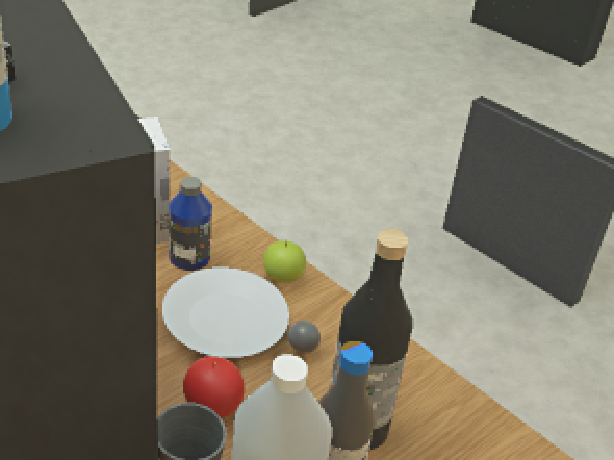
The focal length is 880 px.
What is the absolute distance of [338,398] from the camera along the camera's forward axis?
3.129ft

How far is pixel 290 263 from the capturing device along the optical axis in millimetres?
1298

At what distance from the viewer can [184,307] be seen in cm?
125.9

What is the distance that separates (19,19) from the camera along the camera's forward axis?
83.3 centimetres

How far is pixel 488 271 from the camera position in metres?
2.736

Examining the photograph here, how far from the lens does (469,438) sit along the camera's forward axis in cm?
116.0

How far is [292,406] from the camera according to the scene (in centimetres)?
79.9

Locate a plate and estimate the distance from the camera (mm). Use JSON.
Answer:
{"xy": [225, 313], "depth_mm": 1266}
